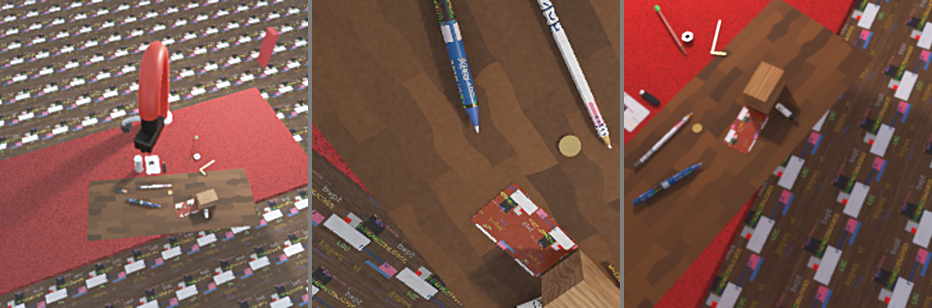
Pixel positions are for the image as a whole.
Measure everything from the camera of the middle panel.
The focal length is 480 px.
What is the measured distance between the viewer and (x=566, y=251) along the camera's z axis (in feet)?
1.405

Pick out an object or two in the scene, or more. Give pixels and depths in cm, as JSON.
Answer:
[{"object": "marker", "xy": [448, 20], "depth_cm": 36.1}, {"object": "block", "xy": [584, 299], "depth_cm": 39.0}, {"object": "coin", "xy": [570, 146], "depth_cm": 39.0}, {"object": "pencil", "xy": [566, 51], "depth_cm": 35.9}]

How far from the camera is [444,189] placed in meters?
0.423

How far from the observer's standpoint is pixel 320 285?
1.430m

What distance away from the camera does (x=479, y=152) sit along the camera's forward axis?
1.331 ft
